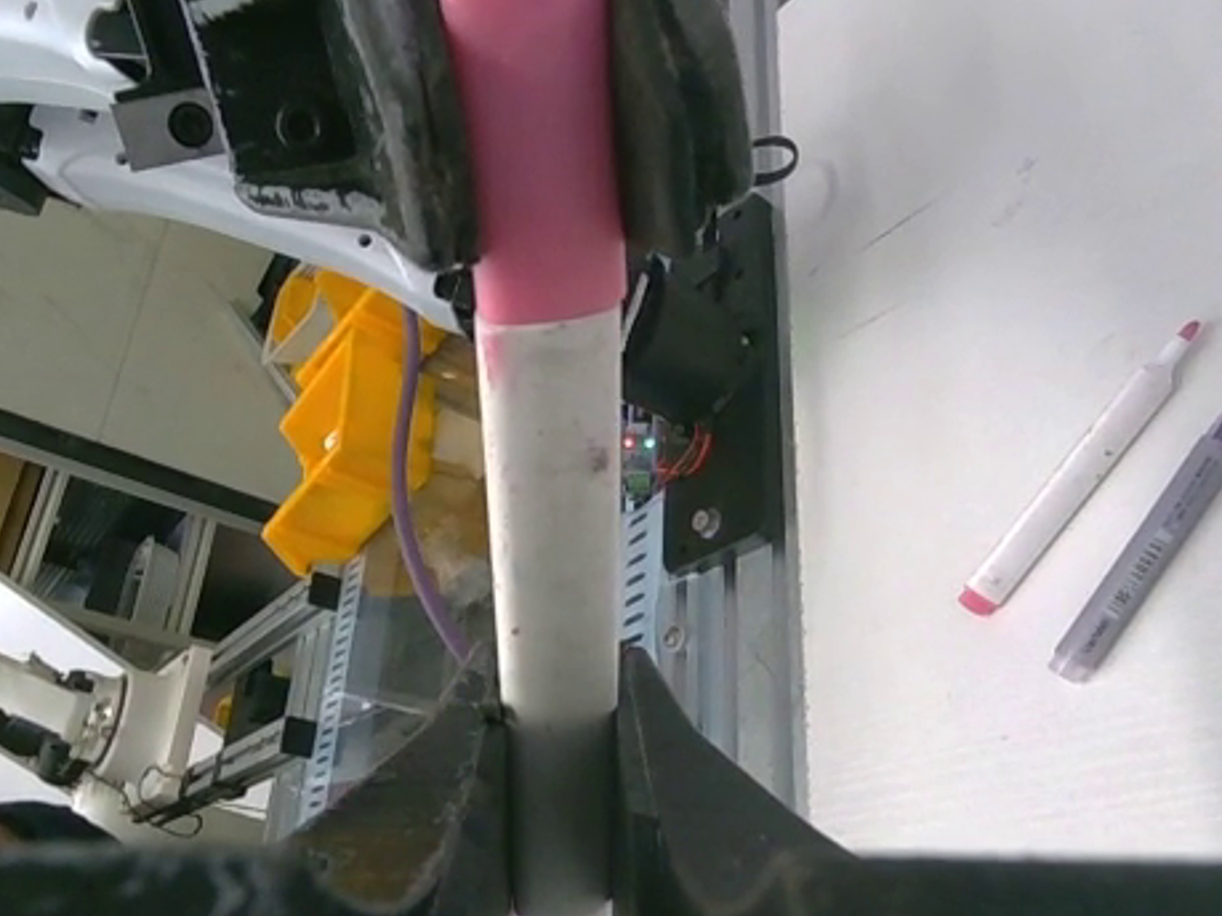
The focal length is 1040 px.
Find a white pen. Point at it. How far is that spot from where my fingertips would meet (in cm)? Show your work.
Where the fingertips would meet: pixel (566, 663), depth ≈ 14.9 cm
White pen: pixel (1148, 387), depth ≈ 31.5 cm
Ahead = object depth - fingertip depth = 31.5 - 14.9 = 16.6 cm
Right of the fingertips ≈ 17.6 cm
Down from the fingertips ≈ -6.4 cm
Straight-line distance = √(ahead² + right² + down²) = √(16.6² + 17.6² + (-6.4)²) = 25.0 cm
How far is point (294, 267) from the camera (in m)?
2.87
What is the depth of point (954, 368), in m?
0.39
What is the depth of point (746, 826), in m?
0.08
